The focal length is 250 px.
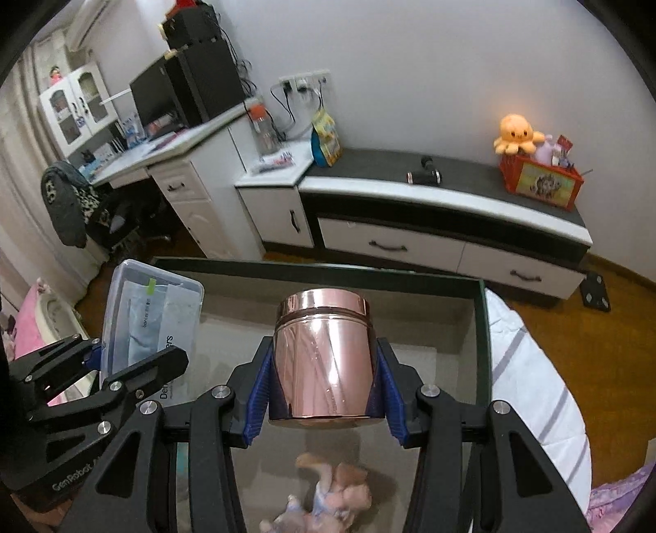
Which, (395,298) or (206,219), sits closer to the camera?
(395,298)

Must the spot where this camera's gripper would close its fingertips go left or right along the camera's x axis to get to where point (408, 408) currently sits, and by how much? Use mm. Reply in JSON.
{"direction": "right", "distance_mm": 26}

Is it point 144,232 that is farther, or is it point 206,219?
point 144,232

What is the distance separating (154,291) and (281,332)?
0.08 m

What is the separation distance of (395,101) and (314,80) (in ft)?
1.17

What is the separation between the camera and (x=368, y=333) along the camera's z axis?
0.322 ft

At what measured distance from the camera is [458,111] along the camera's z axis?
0.73m

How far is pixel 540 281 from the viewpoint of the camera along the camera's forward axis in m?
0.74

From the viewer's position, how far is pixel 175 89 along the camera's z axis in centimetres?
67.4

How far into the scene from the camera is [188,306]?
0.13 meters

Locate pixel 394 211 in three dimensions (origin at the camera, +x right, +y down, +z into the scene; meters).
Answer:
(0.247, -0.241, 0.836)

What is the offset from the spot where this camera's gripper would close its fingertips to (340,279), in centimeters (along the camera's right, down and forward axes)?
(1.1, -3.7, 3.8)

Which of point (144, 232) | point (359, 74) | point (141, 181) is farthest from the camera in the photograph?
point (144, 232)

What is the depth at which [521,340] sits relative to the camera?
0.498ft

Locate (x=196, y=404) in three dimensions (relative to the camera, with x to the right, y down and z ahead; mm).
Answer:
(-41, 40, 67)

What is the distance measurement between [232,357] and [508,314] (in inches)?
9.33

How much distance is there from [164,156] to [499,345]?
108.3 centimetres

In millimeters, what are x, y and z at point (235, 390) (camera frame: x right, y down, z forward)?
(-30, 38, 77)

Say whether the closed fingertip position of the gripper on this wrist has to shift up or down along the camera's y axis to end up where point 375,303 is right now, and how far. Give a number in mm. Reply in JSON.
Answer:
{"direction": "up", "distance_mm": 21}

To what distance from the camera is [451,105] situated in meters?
0.72

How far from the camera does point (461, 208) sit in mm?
708

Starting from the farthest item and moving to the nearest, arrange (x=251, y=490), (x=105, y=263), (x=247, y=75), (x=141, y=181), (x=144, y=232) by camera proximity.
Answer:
(x=105, y=263) > (x=144, y=232) > (x=141, y=181) > (x=247, y=75) > (x=251, y=490)

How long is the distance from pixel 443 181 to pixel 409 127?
0.31m

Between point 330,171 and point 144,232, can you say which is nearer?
point 330,171

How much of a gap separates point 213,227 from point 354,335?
1.10 metres

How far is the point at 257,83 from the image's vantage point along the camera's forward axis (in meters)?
0.91

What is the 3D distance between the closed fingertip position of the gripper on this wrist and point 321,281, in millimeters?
57
